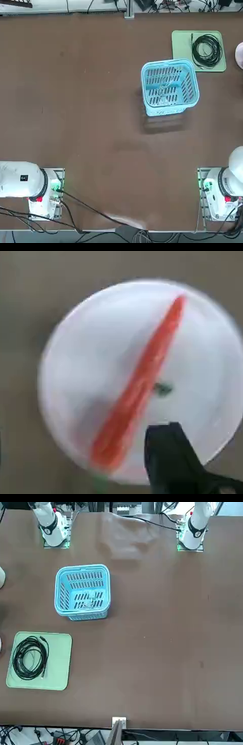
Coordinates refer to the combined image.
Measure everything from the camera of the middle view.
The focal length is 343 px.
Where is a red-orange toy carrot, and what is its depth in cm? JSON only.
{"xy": [143, 371], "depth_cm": 30.5}
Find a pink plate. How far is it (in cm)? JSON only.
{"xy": [209, 338], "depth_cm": 30.8}
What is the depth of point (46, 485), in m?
0.330
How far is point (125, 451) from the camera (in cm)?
30.0
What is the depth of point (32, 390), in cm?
32.2
